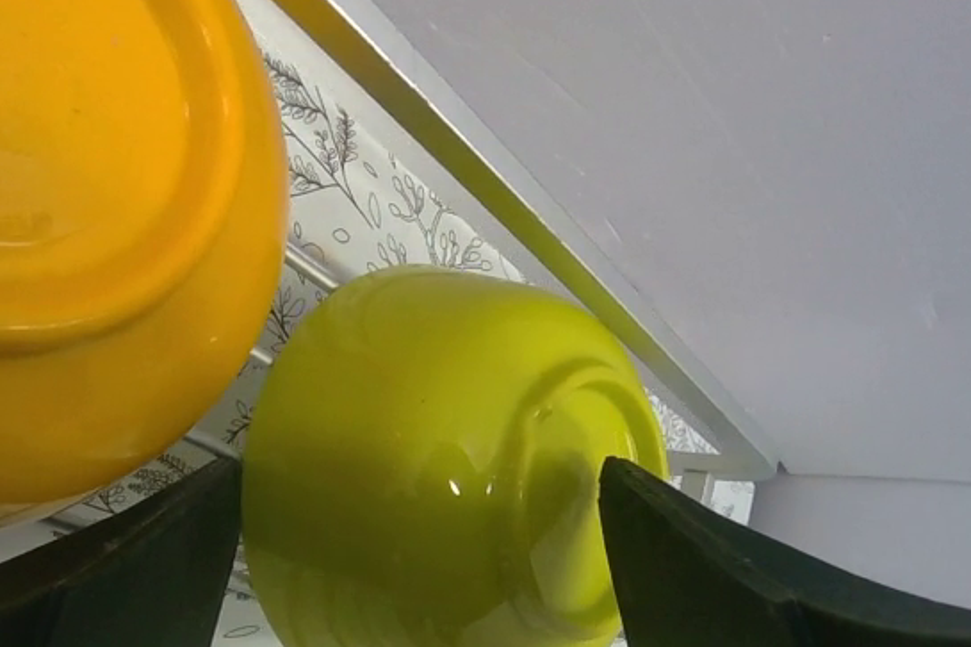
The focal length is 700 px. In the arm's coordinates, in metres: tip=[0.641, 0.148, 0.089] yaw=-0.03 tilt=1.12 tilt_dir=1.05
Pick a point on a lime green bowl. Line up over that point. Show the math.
Lime green bowl: at (442, 416)
Where the gripper would land: (418, 474)
Gap right in the picture ≈ -0.013 m (measured in the arm's xy plane; from this camera angle, the point appears right of the landing spot)
Gap up in the picture ≈ 0.013 m
Picture right, in the arm's axes = (cos(yaw), sin(yaw)) = (cos(-0.03), sin(-0.03)) = (1.000, -0.030)
Picture up, in the arm's axes = (-sin(yaw), cos(yaw)) = (0.030, 1.000)
Move = gap right * picture right + gap up * picture up = -0.013 * (1.000, -0.030) + 0.013 * (0.030, 1.000) = (-0.013, 0.013) m
Target = tip + move = (0.641, 0.148) + (-0.013, 0.013) = (0.628, 0.161) m
Distance to move = sqrt((-0.013)^2 + 0.013^2) = 0.018 m
Lined up already (within 0.02 m)? 0.018 < 0.02, so yes
